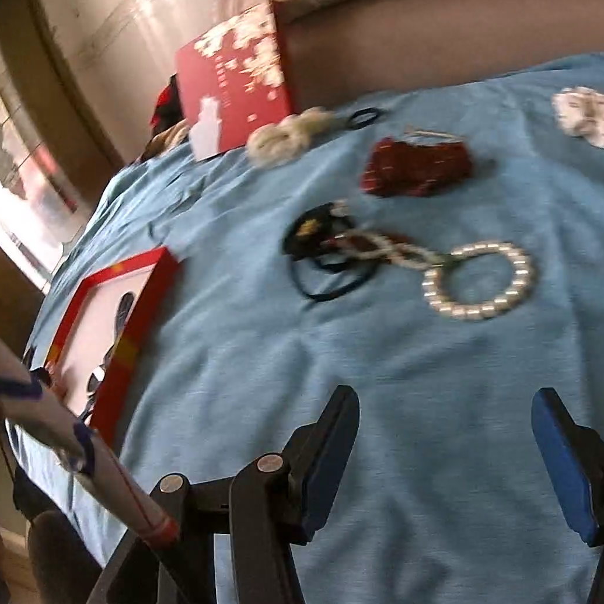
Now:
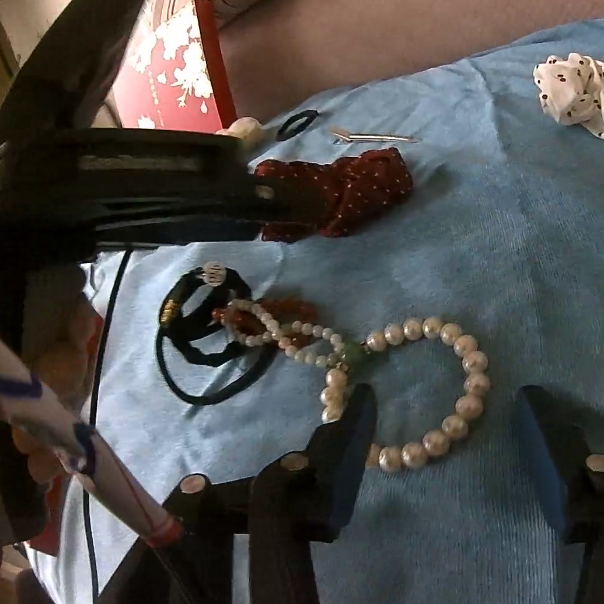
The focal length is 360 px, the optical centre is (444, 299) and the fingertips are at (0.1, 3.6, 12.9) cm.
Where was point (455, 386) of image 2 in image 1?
[511, 275]
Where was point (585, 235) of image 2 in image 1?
[587, 200]
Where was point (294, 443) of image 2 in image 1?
[405, 315]
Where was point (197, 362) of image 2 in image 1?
[318, 270]
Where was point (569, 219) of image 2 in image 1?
[577, 191]
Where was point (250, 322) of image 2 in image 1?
[363, 244]
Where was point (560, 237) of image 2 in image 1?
[571, 200]
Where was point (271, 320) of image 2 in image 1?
[383, 241]
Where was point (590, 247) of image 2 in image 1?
[590, 206]
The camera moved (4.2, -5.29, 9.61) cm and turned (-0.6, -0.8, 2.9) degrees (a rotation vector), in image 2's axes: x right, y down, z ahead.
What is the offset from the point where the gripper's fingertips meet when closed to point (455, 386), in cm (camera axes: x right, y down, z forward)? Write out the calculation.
Same point in image 1: (511, 275)
Lens distortion: small
Corrected for the turn = (511, 275) rotated by (0.6, 0.8, -2.9) degrees = (515, 268)
Shift in y = 268 - 386 = -118 px
Pixels from centre = 268 - 299 = -31 px
Depth = (focal length * move down - pixels from centre * move ahead) / shift = (360 * (-5.29) - (-31) * 9.61) / (-118) = (-1904.4 - (-297.91)) / (-118) = -1606.49 / (-118) = 13.6 cm
Right of the camera = (x - centre x) * depth / focal length = (455 - 444) * 13.6 / 360 = 0.4 cm
Down from the camera = (y - centre y) * depth / focal length = (386 - 299) * 13.6 / 360 = 3.3 cm
Offset = (right, down, depth) - fingertips = (0.4, 3.3, 13.6) - (0.1, 3.6, 12.9) = (0.3, -0.3, 0.7) cm
Would closing now pinch that exact spot? maybe
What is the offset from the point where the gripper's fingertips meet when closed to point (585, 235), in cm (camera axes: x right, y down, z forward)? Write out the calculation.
Same point in image 1: (587, 200)
Lens distortion: too large to triangulate
Estimated depth: about 14.2 cm
Right of the camera: about 6.0 cm
Down from the camera: about -2.7 cm
Offset = (right, down, depth) - fingertips = (6.0, -2.7, 14.2) - (0.1, 3.6, 12.9) = (5.9, -6.3, 1.3) cm
Would closing now pinch that exact spot? no
